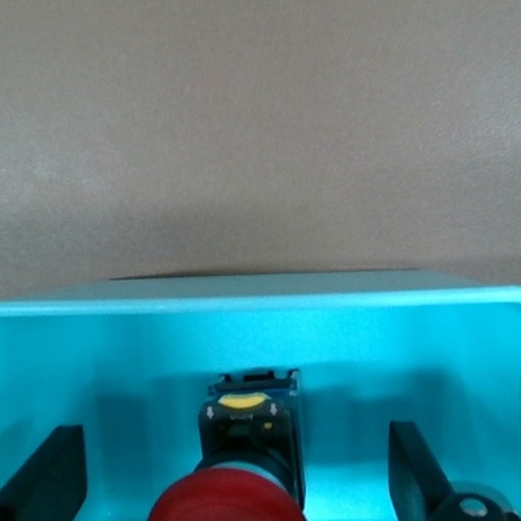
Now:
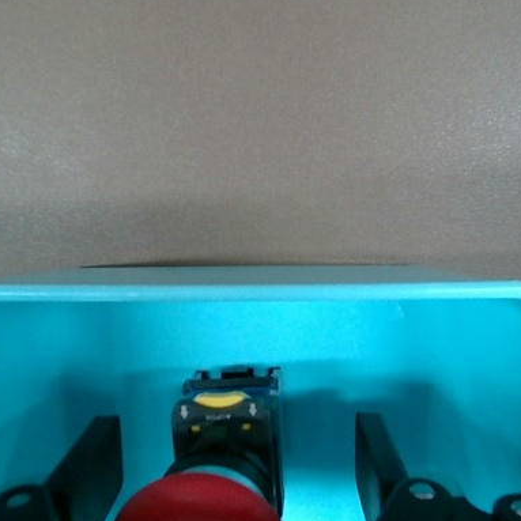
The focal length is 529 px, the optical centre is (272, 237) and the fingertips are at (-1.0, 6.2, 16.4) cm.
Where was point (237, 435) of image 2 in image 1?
[259, 433]
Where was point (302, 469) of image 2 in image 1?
[322, 463]
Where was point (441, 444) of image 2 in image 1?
[454, 438]
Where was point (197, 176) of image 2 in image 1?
[216, 191]
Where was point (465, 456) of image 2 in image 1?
[476, 448]
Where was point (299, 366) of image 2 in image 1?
[317, 367]
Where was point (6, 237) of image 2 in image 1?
[39, 253]
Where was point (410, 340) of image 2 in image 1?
[420, 342]
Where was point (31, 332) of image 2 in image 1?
[67, 342]
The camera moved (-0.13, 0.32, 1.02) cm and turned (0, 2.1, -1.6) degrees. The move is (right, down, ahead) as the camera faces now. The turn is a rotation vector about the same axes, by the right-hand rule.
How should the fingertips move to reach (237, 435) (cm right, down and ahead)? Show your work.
Match in image 1: (259, 433)
Lens distortion: small
Without the rotation = (259, 433) rotated by (0, -2.1, 1.6) degrees = (234, 433)
Disparity in x = 234 - 237 = -3 px, too small to triangulate
Depth by eye ≈ 13.4 cm
Right of the camera = (x - centre x) * depth / focal length = (237 - 272) * 13.4 / 529 = -0.9 cm
Down from the camera = (y - centre y) * depth / focal length = (435 - 237) * 13.4 / 529 = 5.0 cm
From the fingertips = (right, down, depth) - fingertips = (-0.9, 5.0, 13.4) - (-1.0, 6.2, 16.4) = (0.1, -1.2, -3.0) cm
If I closed now, would that point be between the fingertips? maybe
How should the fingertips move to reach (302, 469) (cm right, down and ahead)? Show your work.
Match in image 1: (322, 463)
Lens distortion: small
Without the rotation = (322, 463) rotated by (0, -2.1, 1.6) degrees = (296, 463)
Disparity in x = 296 - 302 = -6 px, too small to triangulate
Depth by eye ≈ 18.0 cm
Right of the camera = (x - centre x) * depth / focal length = (302 - 272) * 18.0 / 529 = 1.0 cm
Down from the camera = (y - centre y) * depth / focal length = (469 - 237) * 18.0 / 529 = 7.9 cm
From the fingertips = (right, down, depth) - fingertips = (1.0, 7.9, 18.0) - (-1.0, 6.2, 16.4) = (2.0, 1.7, 1.6) cm
If I closed now, would that point be between the fingertips? no
